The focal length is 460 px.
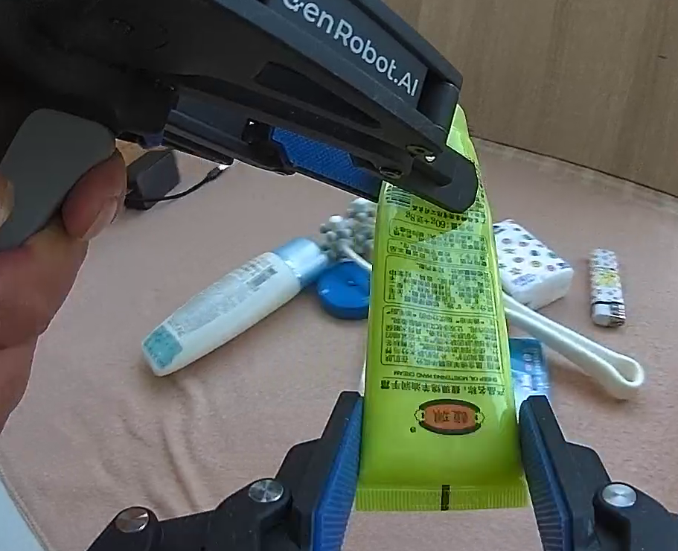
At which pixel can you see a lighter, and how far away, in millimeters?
[607,285], 296 millimeters

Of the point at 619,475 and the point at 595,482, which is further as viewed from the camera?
the point at 619,475

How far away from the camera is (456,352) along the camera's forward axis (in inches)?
4.52

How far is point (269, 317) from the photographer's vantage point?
1.056 feet

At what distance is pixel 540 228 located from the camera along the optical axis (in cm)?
37.5

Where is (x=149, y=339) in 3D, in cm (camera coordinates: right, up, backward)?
(-13.1, -4.1, -29.2)

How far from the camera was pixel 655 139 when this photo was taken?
0.400 meters

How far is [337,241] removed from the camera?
331 mm

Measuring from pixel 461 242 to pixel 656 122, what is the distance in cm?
42.5

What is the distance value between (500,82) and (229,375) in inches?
17.33

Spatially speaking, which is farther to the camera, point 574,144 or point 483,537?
point 574,144

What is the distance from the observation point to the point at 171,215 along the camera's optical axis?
453 millimetres

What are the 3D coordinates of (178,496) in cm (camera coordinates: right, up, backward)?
(-9.3, -11.7, -22.2)

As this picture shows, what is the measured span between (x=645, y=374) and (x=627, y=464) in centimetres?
7.2

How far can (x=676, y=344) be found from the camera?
0.254 metres

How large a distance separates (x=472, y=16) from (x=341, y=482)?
0.546m

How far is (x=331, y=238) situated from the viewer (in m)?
0.326

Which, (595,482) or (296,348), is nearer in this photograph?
(595,482)
